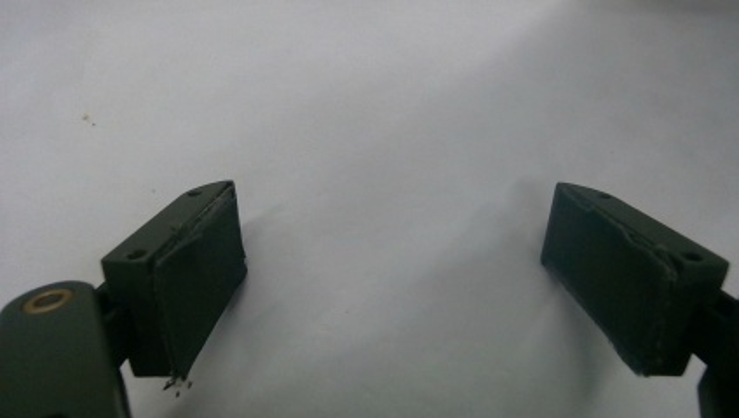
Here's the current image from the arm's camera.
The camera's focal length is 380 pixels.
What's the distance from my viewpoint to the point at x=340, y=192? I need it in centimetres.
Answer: The point at x=340, y=192 sits about 11.2 centimetres away.
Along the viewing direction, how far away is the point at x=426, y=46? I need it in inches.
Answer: Estimated at 5.4 inches.
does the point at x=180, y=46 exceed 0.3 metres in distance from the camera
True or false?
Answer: False.
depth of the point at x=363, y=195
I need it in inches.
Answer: About 4.4 inches.
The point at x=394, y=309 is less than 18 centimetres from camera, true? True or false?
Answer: True.
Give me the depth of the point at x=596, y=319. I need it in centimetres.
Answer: Approximately 7.1 centimetres.
